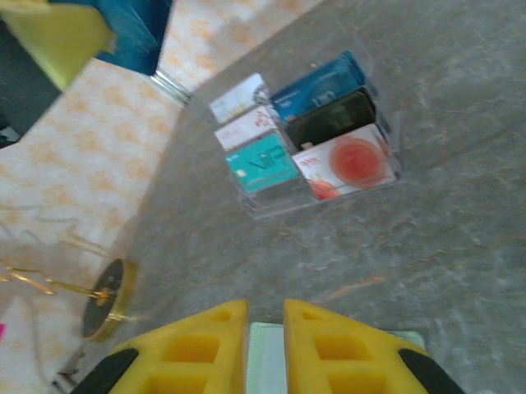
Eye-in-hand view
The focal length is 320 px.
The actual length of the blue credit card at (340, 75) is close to 9 cm.
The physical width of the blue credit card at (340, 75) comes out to 3 cm.
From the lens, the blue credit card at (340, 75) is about 28 cm away.
